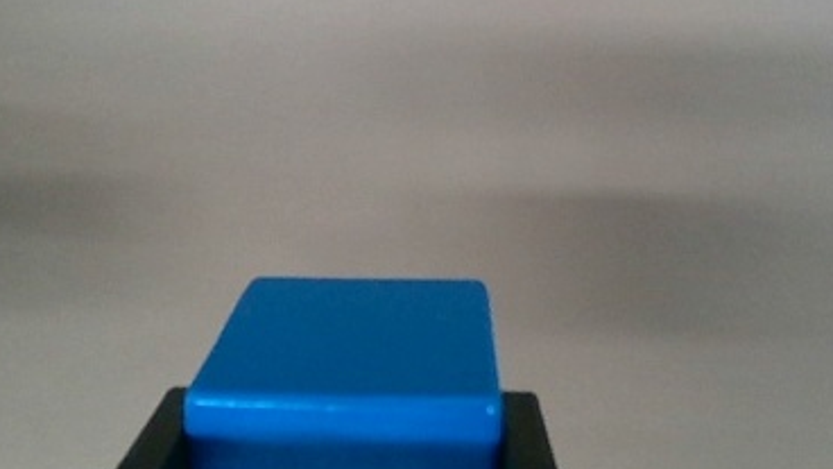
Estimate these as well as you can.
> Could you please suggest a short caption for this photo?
Blue object against a blurry grey background
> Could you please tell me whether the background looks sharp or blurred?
The background looks blurred, with soft darker patches.
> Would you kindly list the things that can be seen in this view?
There is a smooth blue block-like object, black parts on either side of it, and a plain greyish background.
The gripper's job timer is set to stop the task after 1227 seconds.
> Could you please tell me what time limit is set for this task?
1227 seconds
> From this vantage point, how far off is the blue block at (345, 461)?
Approximately 0.138 m.
